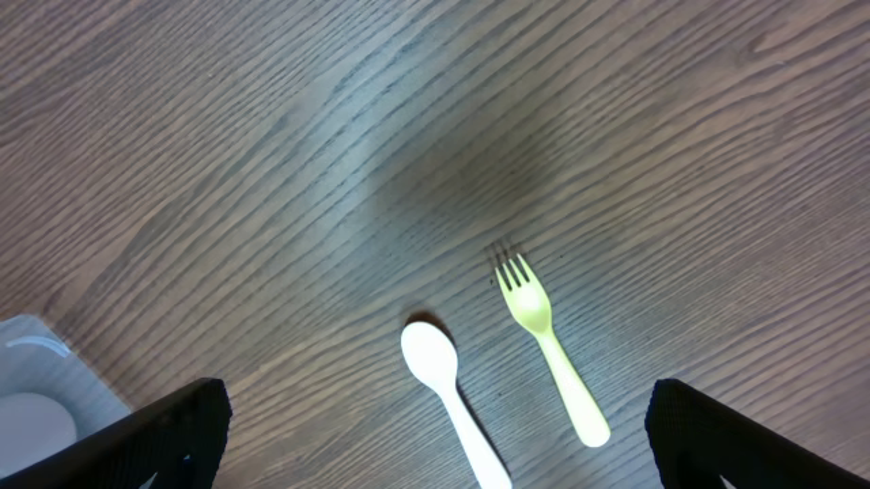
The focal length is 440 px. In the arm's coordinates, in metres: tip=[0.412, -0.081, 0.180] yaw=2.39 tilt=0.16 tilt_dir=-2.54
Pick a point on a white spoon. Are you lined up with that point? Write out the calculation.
White spoon: at (427, 347)
Where the gripper would land: (422, 218)
Gap right in the picture ≈ 0.002 m
Gap up in the picture ≈ -0.086 m
Picture right, in the arm's axes = (cos(yaw), sin(yaw)) = (cos(2.39), sin(2.39)) = (-0.731, 0.683)
Picture up, in the arm's axes = (-sin(yaw), cos(yaw)) = (-0.683, -0.731)
Move = gap right * picture right + gap up * picture up = 0.002 * (-0.731, 0.683) + (-0.086) * (-0.683, -0.731) = (0.057, 0.064) m
New position = tip + move = (0.412, -0.081) + (0.057, 0.064) = (0.469, -0.017) m
Distance to move = sqrt(0.057^2 + 0.064^2) = 0.086 m
Lined up (within 0.02 m)? 0.086 >= 0.02, so no
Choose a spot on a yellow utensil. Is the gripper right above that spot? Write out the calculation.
Yellow utensil: at (524, 292)
Where the gripper would land: (422, 218)
Gap right in the picture ≈ 0.064 m
Gap up in the picture ≈ -0.047 m
Picture right, in the arm's axes = (cos(yaw), sin(yaw)) = (cos(2.39), sin(2.39)) = (-0.731, 0.683)
Picture up, in the arm's axes = (-sin(yaw), cos(yaw)) = (-0.683, -0.731)
Move = gap right * picture right + gap up * picture up = 0.064 * (-0.731, 0.683) + (-0.047) * (-0.683, -0.731) = (-0.015, 0.078) m
New position = tip + move = (0.412, -0.081) + (-0.015, 0.078) = (0.397, -0.003) m
Distance to move = sqrt((-0.015)^2 + 0.078^2) = 0.079 m
Lined up (within 0.02 m)? 0.079 >= 0.02, so no
